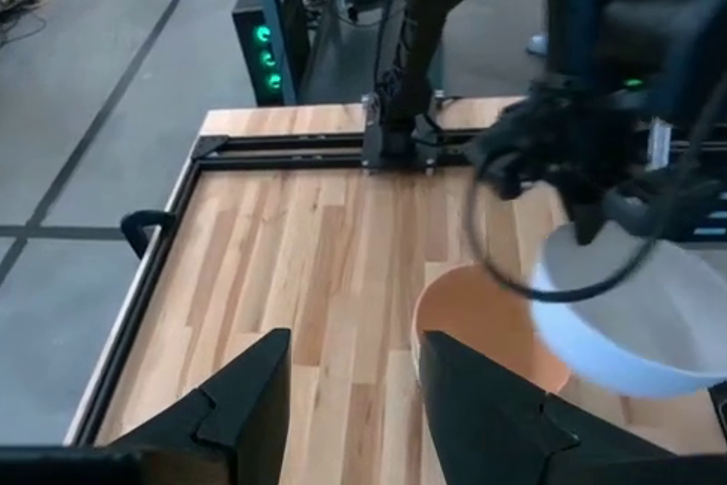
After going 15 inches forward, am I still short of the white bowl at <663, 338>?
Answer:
no
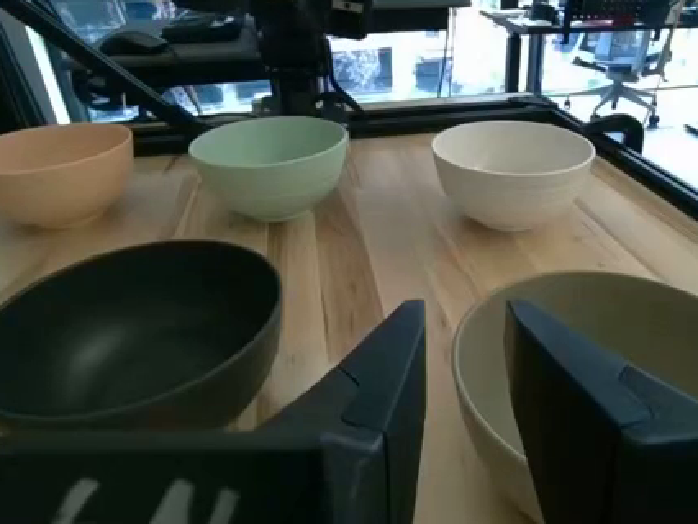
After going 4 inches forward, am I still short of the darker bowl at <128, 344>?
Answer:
yes
